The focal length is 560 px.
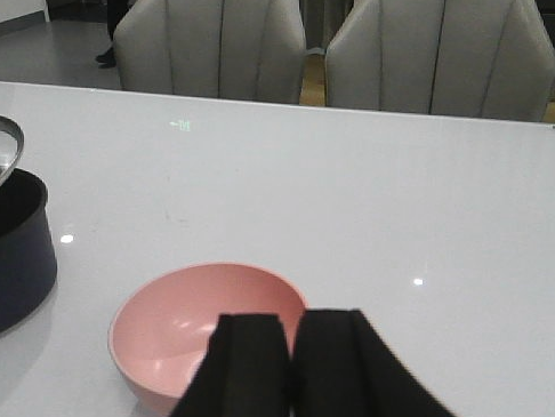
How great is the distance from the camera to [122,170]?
0.71m

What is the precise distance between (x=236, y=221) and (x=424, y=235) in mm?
196

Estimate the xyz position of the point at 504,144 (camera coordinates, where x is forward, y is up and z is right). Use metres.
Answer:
(0.776, 0.088, 0.312)

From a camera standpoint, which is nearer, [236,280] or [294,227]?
[236,280]

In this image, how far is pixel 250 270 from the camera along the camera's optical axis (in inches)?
16.78

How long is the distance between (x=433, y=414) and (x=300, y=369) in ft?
0.08

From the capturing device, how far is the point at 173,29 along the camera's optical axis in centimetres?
137.1

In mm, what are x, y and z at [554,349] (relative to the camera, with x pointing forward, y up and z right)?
(436, -108, 212)

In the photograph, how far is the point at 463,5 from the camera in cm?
119.6

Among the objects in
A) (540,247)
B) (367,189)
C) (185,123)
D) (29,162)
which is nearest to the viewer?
(540,247)

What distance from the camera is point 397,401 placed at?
3.24 inches

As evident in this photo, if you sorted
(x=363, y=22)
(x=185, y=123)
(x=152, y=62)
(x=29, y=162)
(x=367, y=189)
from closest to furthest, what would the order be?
(x=367, y=189) < (x=29, y=162) < (x=185, y=123) < (x=363, y=22) < (x=152, y=62)

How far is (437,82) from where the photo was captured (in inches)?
49.22

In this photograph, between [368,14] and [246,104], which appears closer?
[246,104]

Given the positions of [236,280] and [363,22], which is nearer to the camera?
[236,280]

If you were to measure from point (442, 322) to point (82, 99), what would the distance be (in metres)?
0.73

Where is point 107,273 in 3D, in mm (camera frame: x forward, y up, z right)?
(523, -60, -157)

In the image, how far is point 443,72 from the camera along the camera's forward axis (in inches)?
48.76

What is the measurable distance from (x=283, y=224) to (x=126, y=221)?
0.17m

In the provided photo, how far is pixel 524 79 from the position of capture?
1120 mm

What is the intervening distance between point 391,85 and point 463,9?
21.1 centimetres

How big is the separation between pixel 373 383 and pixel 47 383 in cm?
38.1

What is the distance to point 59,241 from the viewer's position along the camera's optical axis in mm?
571
